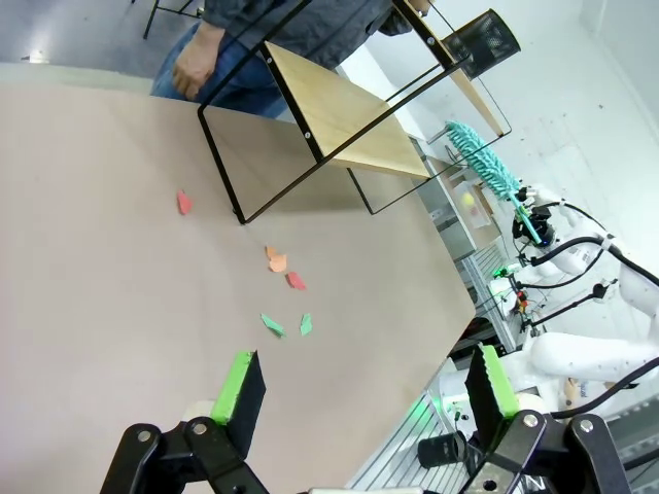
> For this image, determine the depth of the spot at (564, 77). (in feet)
10
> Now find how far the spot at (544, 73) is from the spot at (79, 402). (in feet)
14
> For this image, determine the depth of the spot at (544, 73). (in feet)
10
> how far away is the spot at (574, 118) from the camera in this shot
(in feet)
10
